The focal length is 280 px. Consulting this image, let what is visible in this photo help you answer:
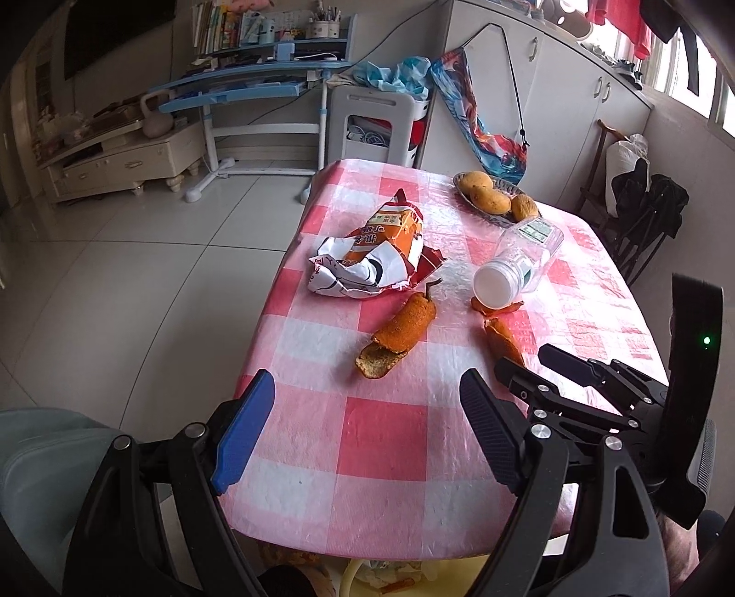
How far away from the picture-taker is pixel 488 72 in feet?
2.551

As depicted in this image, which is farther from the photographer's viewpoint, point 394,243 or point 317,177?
point 317,177

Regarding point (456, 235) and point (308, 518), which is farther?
point (456, 235)

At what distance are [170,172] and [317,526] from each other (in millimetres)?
1459

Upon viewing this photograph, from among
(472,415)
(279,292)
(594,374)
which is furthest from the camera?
(279,292)

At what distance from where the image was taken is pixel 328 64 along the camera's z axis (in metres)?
0.640

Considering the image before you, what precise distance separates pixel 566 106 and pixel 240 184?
157.5 centimetres

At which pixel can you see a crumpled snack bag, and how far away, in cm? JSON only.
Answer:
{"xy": [372, 257], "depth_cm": 21.9}

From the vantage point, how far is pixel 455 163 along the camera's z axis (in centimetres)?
111.5

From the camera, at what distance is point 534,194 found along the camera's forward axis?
46.67 inches

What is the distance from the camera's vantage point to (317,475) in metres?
0.143

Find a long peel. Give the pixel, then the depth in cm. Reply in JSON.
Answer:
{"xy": [501, 340], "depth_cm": 20.8}

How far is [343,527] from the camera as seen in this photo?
0.401ft

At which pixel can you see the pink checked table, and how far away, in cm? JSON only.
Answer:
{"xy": [381, 432], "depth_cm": 16.7}

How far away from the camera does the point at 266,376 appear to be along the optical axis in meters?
0.110

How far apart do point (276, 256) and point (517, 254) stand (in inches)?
31.11

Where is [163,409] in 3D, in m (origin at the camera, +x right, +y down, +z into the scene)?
(-0.482, 0.266, 0.509)

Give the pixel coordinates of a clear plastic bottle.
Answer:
[519, 262]

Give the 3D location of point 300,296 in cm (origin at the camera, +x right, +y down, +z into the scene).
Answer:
(-5.4, -0.1, 23.1)

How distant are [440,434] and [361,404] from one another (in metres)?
0.058

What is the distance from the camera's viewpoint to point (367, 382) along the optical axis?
0.190 meters
